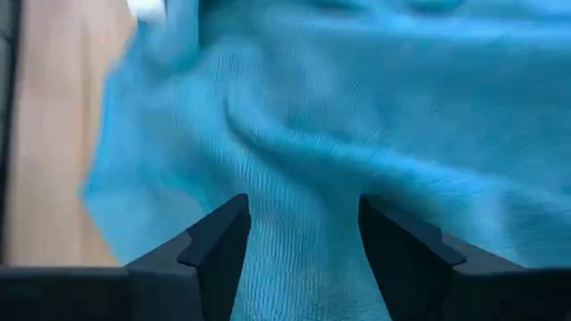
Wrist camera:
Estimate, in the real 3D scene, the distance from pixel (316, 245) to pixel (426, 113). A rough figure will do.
I get 3 inches.
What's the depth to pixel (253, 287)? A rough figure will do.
5 inches, roughly.
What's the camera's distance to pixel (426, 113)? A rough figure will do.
Depth: 5 inches.
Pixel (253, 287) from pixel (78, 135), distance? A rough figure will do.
About 7 inches.
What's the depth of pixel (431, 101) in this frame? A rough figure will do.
Roughly 5 inches from the viewpoint.
